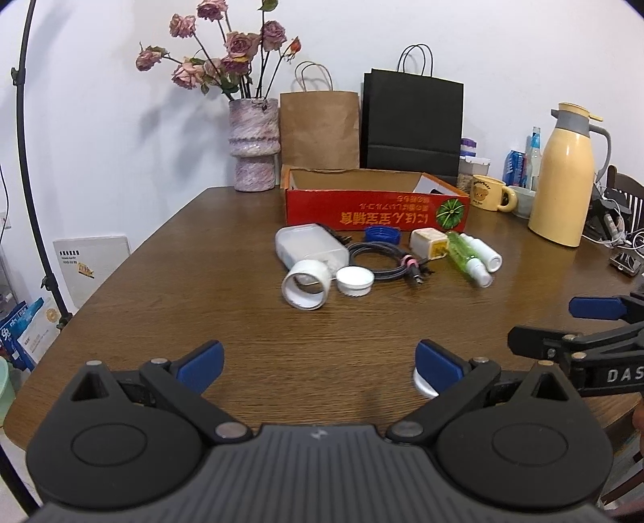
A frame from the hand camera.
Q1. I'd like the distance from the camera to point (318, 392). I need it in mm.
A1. 210 millimetres

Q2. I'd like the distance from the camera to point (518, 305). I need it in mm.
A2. 309 millimetres

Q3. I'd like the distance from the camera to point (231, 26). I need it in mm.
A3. 613 millimetres

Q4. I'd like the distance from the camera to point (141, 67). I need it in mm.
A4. 513 millimetres

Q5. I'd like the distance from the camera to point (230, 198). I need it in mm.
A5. 690 millimetres

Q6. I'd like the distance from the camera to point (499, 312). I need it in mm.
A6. 298 millimetres

